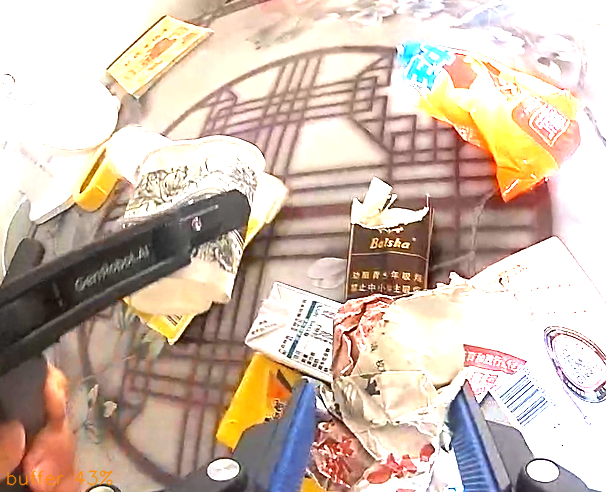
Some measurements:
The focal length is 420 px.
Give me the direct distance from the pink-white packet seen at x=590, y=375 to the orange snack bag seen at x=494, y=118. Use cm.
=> 16.4 cm
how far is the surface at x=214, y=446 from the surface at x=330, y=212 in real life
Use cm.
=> 18.2 cm
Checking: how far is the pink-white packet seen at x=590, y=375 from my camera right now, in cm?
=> 13.3 cm
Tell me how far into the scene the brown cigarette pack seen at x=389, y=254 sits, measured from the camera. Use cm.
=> 23.3 cm
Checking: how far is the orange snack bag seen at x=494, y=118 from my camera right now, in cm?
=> 23.0 cm
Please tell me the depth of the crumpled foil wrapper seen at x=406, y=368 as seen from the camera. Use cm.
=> 11.0 cm
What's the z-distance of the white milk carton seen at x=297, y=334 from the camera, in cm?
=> 20.2 cm
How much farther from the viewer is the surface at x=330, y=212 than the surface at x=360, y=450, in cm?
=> 19.2 cm
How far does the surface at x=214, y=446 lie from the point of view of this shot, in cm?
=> 25.1 cm
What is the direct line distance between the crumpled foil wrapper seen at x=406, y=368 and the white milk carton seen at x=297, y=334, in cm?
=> 9.8 cm
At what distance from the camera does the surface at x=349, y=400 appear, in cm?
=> 11.2 cm
